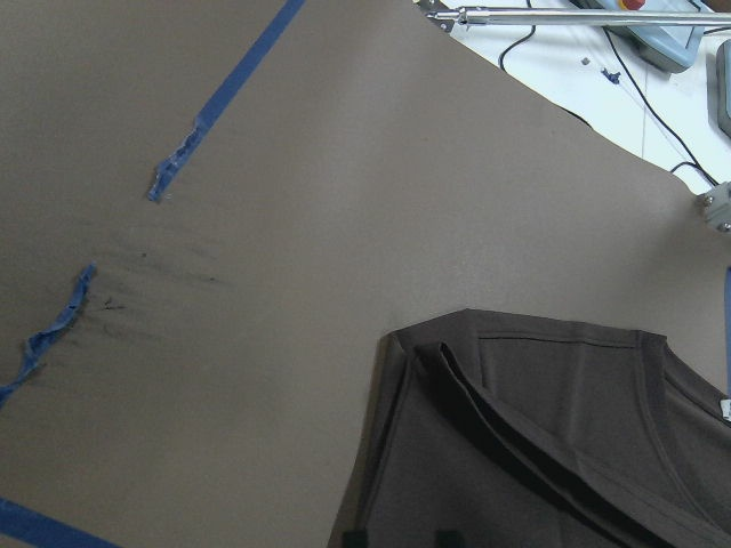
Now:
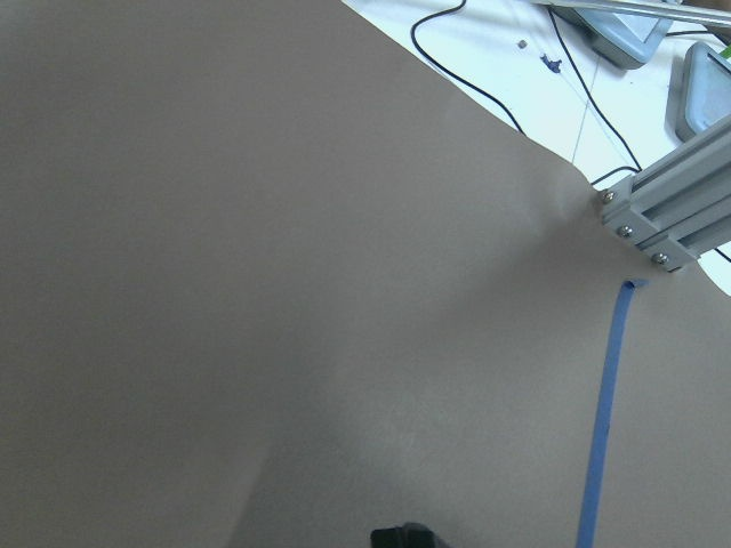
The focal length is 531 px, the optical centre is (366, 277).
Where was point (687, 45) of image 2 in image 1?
[716, 42]
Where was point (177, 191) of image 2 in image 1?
[433, 230]
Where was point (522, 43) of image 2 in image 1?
[585, 61]
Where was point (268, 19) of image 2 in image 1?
[449, 86]
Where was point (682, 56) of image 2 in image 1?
[713, 53]
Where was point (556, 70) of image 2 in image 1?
[616, 81]
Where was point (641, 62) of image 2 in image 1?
[685, 66]
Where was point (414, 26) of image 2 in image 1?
[501, 56]
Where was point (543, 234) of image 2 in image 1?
[664, 235]
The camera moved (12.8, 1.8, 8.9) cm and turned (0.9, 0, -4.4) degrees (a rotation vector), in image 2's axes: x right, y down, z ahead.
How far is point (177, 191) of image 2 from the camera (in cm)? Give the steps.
Match in image 1: (433, 230)
Lens distortion: small
Without the rotation = (433, 230) rotated by (-0.9, 0, 4.4) degrees = (436, 244)
Disparity in x = 436 - 177 = 259 px
Pixels from centre = 436 - 366 = 70 px
Depth = (focal length * move right - pixels from centre * move ahead) / disparity = (531 * 12.8 - 70 * 8.9) / 259 = (6796.8 - 623) / 259 = 6173.8 / 259 = 23.8 cm
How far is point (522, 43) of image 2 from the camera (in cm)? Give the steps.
Match in image 1: (585, 61)
Lens distortion: small
Without the rotation = (585, 61) rotated by (-0.9, 0, 4.4) degrees = (599, 88)
Disparity in x = 599 - 522 = 77 px
Pixels from centre = 599 - 366 = 233 px
Depth = (focal length * move right - pixels from centre * move ahead) / disparity = (531 * 12.8 - 233 * 8.9) / 77 = (6796.8 - 2073.7) / 77 = 4723.1 / 77 = 61.3 cm
